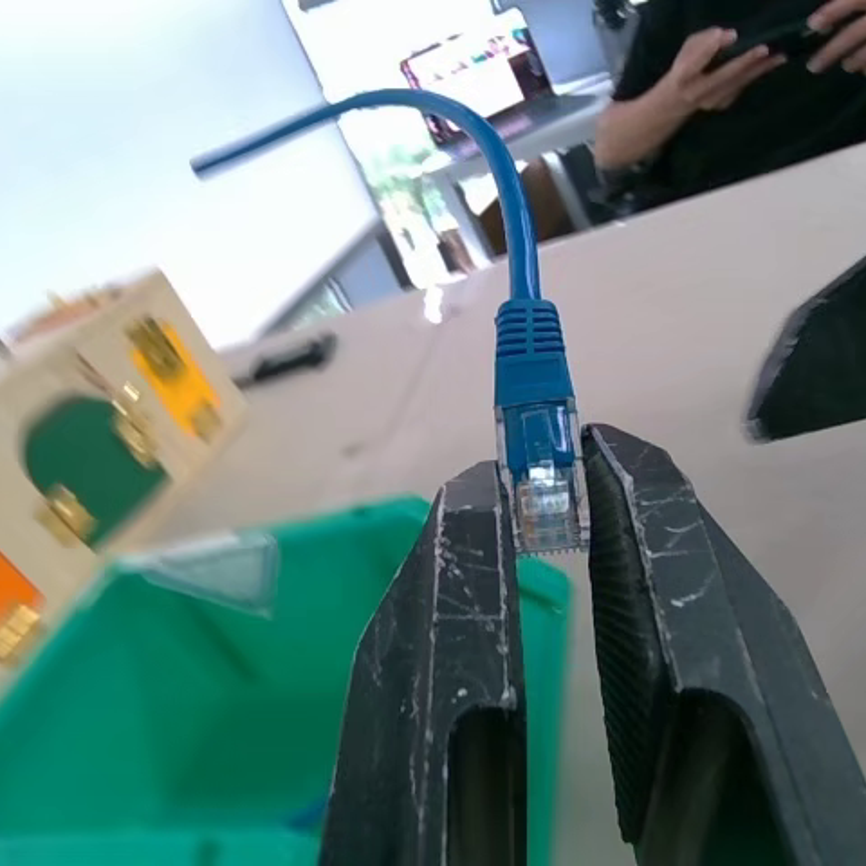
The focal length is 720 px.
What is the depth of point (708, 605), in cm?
6.3
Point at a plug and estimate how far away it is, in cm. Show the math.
Position in the image: (538, 428)
Edge pixels: (497, 430), (577, 421)
Size in the image = sqrt((577 - 497)^2 + (430 - 421)^2) = 81 px
Physical size: about 1.1 cm
Depth = focal length * physical size / size in the image = 720 * 1.1 / 81 = 9.8 cm
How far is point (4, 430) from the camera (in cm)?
37.6
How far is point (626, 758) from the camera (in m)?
0.067
